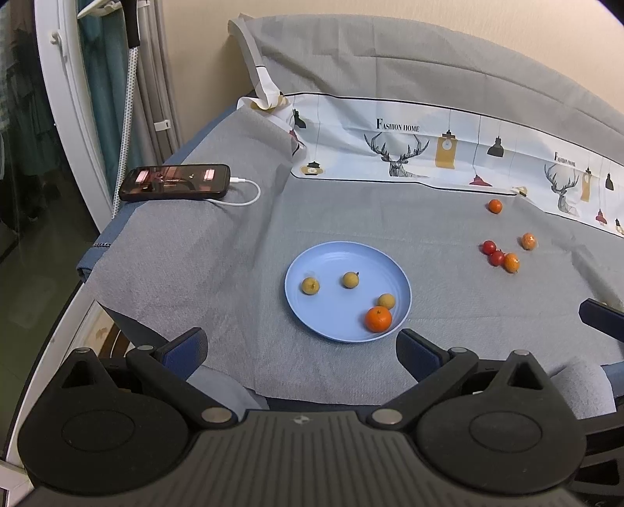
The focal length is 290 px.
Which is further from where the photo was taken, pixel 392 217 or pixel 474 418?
pixel 392 217

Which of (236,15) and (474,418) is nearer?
(474,418)

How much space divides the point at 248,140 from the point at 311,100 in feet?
0.97

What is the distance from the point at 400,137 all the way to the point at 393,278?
18.70 inches

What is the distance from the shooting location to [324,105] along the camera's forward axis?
2.303 feet

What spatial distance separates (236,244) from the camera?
411mm

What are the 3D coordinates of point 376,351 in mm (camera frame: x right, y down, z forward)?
(105, 130, 392)

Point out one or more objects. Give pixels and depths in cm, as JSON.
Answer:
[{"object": "blue plate", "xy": [312, 324], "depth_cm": 41.5}]

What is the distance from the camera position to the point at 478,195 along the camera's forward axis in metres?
0.67

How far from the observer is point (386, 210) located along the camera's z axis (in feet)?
2.06

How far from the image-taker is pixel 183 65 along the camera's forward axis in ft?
2.71

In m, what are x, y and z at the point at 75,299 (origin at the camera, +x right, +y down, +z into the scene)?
(-0.863, 0.147, 0.842)

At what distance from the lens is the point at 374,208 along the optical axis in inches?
24.88

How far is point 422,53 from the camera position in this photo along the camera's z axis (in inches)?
23.07

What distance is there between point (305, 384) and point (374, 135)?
66.6cm

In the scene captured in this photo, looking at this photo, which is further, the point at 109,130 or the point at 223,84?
the point at 223,84

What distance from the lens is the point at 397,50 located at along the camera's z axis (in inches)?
23.48

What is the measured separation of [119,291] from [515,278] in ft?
2.21
